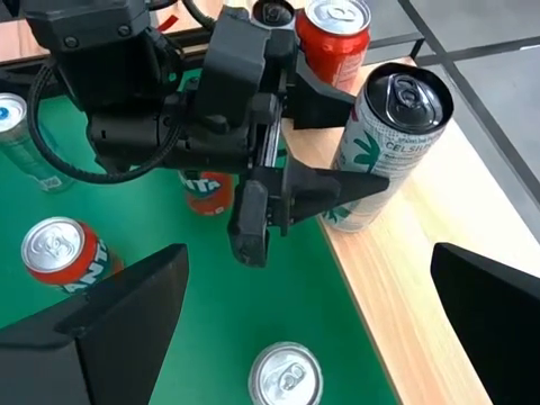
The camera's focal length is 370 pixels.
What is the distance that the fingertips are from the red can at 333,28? 23.9 cm.
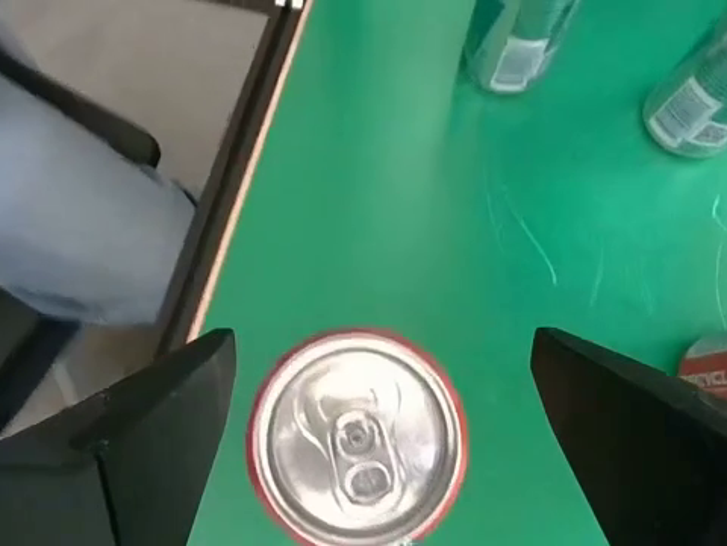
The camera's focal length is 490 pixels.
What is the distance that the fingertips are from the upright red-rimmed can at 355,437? 3.2 cm.
